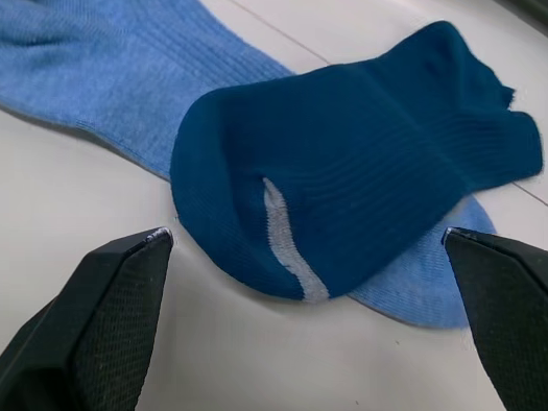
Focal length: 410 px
Prompt: Give me the direct distance from the navy sock at (361, 194) to the surface at (49, 186).
Response: roughly 0.097 m

Prompt: Check whether the distance from the camera to the navy sock at (361, 194) is below 0.18 m. True or false?
Response: true

Prompt: Distance of the surface at (422, 91) from the lens?
Response: roughly 0.205 m

Prompt: Which is farther out, the surface at (210, 82) or the blue sock at (77, 65)?
Response: the surface at (210, 82)

Prompt: If I'm looking through this camera, how far away is the surface at (358, 311)?
Response: roughly 0.133 m

Prompt: Not the pixel distance, the real one: how far is the surface at (175, 133) from the surface at (422, 91)?
Response: roughly 0.134 m

Prompt: What's the distance from my viewpoint to the surface at (49, 186)?
Response: roughly 0.112 m

Prompt: Tell me the distance from the viewpoint to the surface at (24, 19).
Response: roughly 0.125 m

